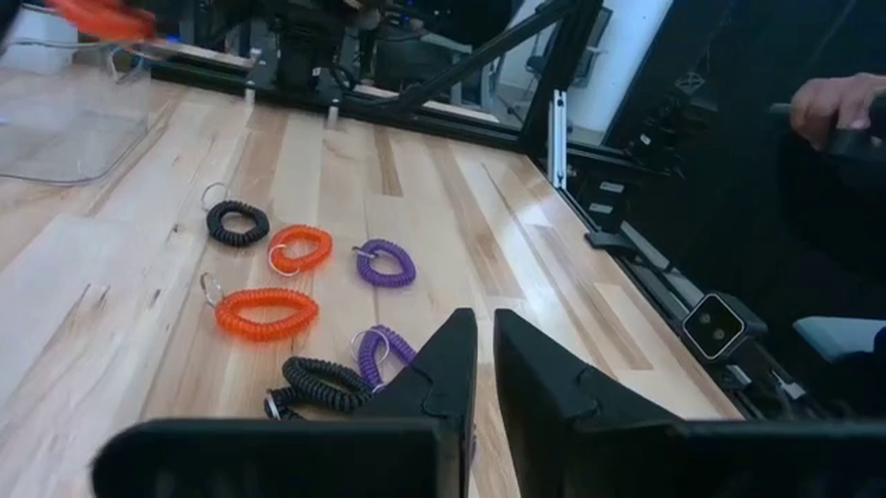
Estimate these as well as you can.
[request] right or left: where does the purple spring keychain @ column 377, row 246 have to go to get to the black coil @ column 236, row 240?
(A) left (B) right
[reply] A
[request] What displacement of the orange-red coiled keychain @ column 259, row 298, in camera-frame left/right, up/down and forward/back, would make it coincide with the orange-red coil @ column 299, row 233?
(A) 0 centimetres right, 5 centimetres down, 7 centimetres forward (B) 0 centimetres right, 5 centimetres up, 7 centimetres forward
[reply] B
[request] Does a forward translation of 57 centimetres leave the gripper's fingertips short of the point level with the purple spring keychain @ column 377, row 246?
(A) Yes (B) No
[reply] B
